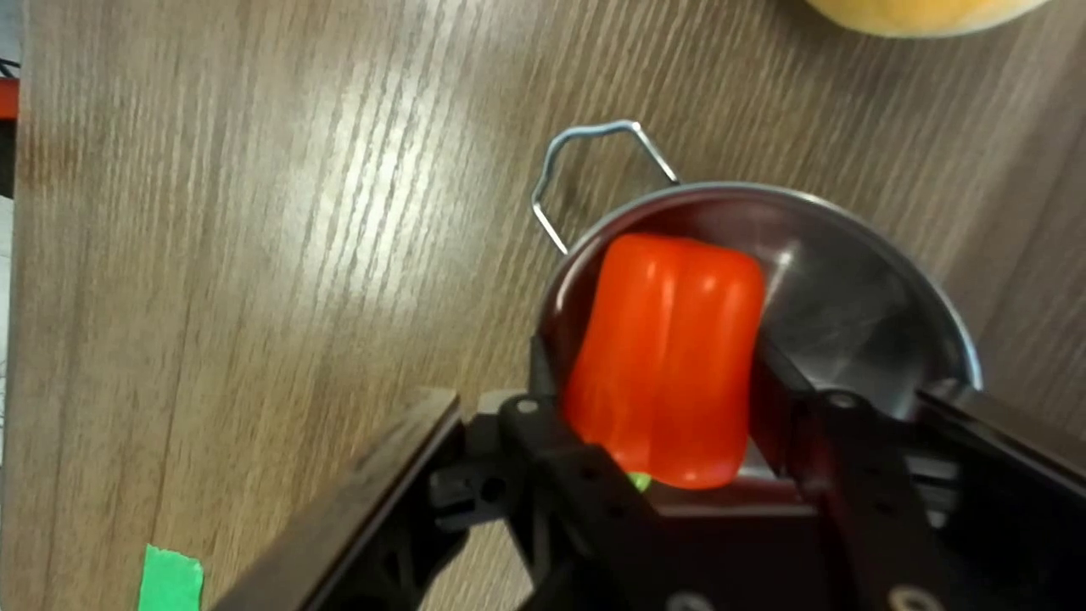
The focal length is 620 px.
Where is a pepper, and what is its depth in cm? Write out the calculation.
Position in the image: (666, 357)
Edges: (642, 472), (702, 242)
Apparent span = √((702 − 642)² + (472 − 242)²) = 238 px
True span ≈ 5.6 cm
Distance from the camera = focal length × true span ÷ apparent span = 620 × 5.6 ÷ 238 = 14.6 cm
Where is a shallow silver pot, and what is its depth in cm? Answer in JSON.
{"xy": [848, 297], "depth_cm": 16.8}
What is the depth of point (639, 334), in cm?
14.3
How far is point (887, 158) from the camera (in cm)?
17.3
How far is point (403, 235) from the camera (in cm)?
19.0
